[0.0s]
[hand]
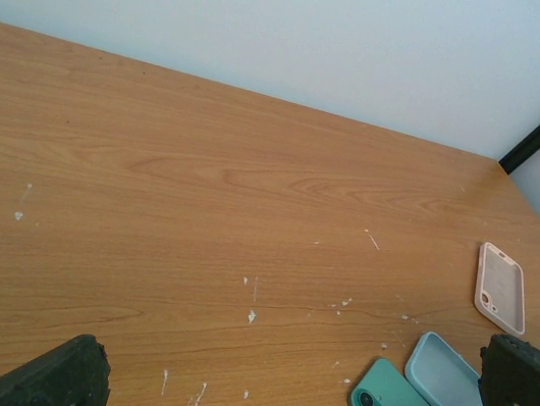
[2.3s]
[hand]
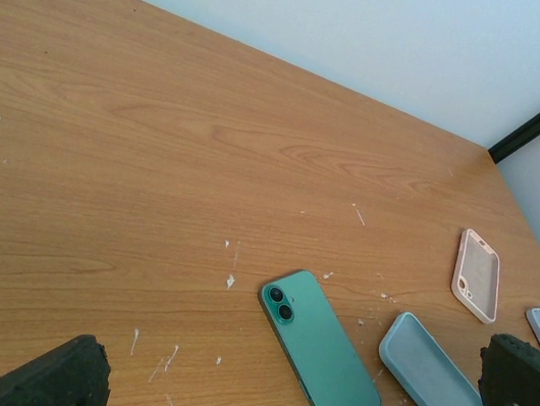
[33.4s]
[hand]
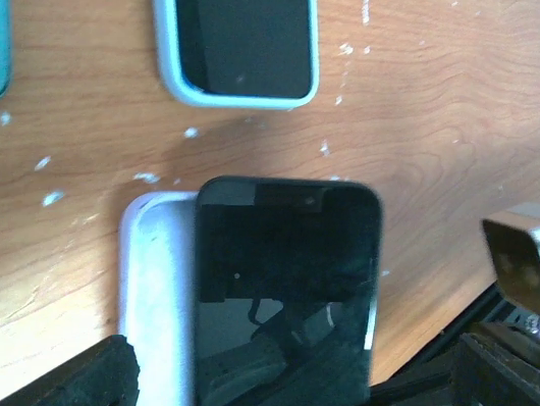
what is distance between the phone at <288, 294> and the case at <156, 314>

53 millimeters

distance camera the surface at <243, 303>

146 millimeters

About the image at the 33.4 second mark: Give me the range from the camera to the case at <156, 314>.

157 millimeters

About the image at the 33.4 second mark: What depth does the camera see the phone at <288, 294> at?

147 millimeters

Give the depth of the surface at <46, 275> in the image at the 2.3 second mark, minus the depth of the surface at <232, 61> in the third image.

126 millimeters

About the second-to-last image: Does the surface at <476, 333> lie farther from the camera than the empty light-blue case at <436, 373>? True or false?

True

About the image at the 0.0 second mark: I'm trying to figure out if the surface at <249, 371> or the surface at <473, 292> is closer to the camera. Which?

The surface at <249, 371>

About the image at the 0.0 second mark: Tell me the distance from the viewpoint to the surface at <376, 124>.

758 millimeters

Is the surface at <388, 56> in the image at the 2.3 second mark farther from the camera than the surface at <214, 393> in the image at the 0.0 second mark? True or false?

True

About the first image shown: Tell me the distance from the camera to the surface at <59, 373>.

78 millimeters

